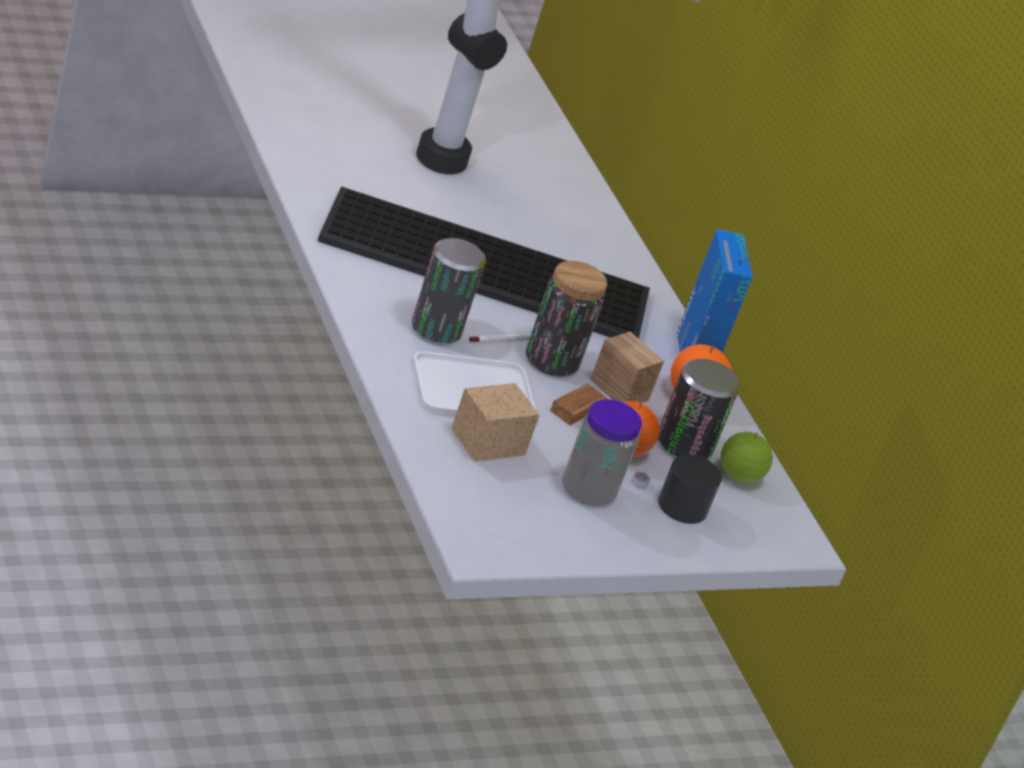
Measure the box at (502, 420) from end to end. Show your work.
Physical size ~ 10.6 cm
Edge pixels: (452, 427), (538, 416)
Apparent size = sqrt((538 - 452)**2 + (427 - 416)**2) = 87 px
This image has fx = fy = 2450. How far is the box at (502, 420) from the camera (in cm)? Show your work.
Depth = focal length * physical size / apparent size = 2450 * 10.6 / 87 = 298.5 cm
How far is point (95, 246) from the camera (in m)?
4.24
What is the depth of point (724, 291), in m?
3.08
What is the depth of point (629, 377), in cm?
303.5
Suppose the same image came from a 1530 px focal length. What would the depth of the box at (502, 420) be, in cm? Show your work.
Depth = focal length * physical size / apparent size = 1530 * 10.6 / 87 = 186.4 cm
